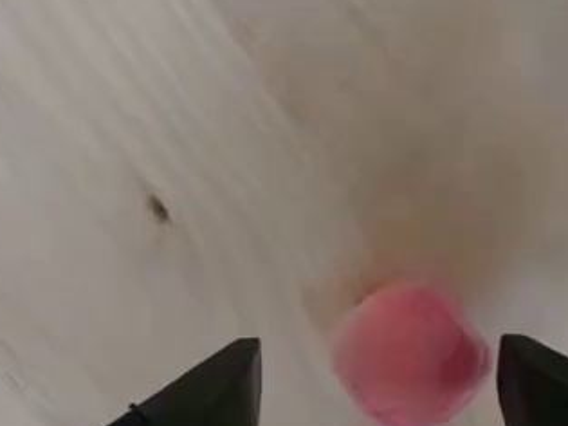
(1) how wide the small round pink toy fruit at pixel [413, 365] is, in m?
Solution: around 0.028 m
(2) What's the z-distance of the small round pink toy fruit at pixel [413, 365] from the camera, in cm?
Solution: around 11.7 cm
